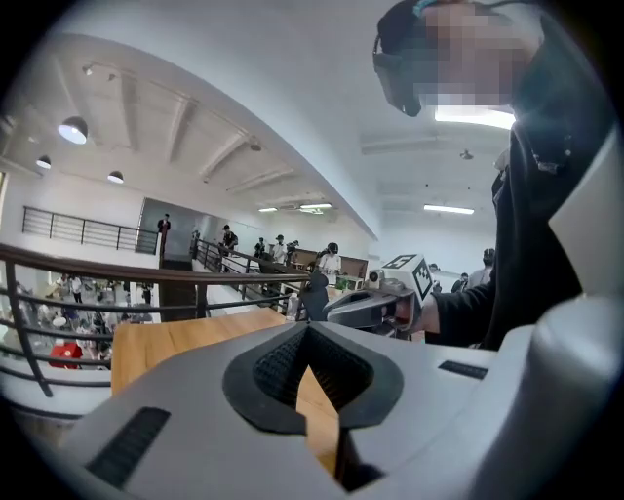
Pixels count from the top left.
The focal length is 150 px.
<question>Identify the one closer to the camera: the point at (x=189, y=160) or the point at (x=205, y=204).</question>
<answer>The point at (x=189, y=160)</answer>
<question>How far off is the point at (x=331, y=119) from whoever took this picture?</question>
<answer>1.41 m</answer>
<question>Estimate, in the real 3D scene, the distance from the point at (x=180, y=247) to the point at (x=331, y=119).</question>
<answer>5.98 m</answer>
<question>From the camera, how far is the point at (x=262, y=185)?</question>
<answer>4.43 m</answer>
